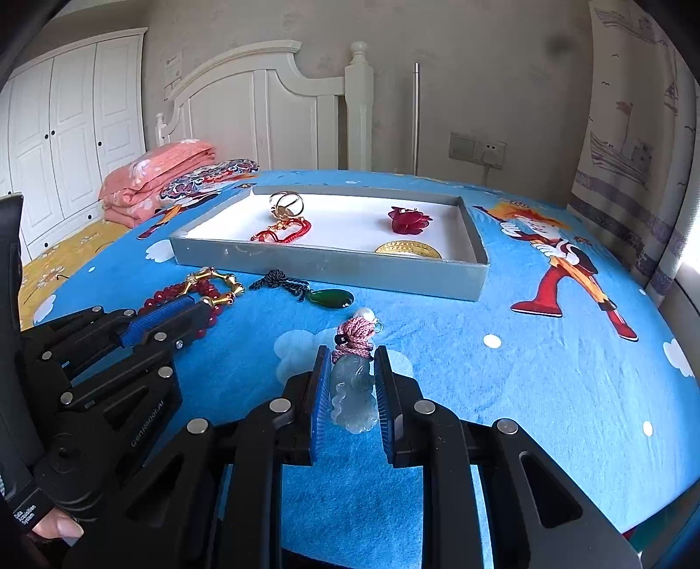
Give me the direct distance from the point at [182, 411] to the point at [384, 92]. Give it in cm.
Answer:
I get 94.5 centimeters.
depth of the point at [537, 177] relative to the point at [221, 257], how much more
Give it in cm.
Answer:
Depth difference is 41.0 centimeters.
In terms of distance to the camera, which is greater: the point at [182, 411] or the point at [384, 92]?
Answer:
The point at [384, 92] is deeper.
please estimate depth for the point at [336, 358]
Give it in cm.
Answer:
Roughly 11.7 centimeters from the viewpoint.
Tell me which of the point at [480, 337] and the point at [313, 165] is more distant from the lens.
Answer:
The point at [313, 165], I'd say.
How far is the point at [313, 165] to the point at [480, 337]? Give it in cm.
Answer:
Best guess: 93.9 centimeters.
